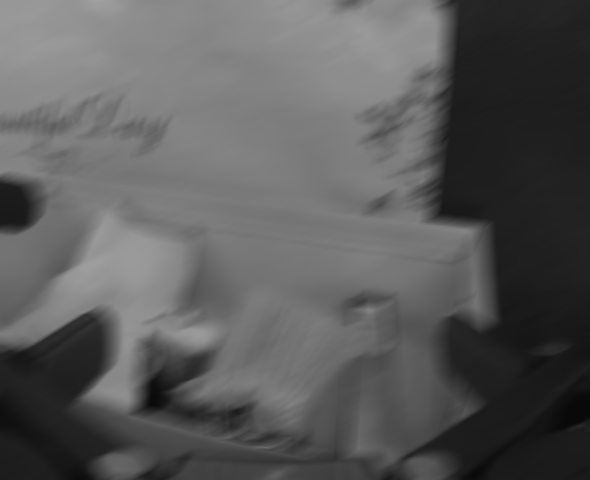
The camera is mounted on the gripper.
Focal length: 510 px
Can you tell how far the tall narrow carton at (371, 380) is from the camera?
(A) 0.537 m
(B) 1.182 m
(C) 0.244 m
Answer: (C)
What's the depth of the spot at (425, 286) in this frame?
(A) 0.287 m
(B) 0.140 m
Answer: (A)
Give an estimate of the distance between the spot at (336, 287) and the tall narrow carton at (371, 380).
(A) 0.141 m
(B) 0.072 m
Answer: (B)
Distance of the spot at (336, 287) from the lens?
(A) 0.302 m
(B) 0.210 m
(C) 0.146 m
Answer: (A)
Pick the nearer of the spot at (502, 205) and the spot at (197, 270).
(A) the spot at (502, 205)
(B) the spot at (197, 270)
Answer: (A)
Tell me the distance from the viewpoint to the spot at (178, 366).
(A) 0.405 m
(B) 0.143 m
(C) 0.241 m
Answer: (C)
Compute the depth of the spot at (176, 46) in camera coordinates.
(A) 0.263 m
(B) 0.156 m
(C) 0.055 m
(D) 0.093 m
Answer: (A)
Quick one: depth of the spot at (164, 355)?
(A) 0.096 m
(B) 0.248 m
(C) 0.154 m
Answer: (B)
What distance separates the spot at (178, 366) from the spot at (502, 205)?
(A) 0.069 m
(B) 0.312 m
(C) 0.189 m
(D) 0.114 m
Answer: (C)
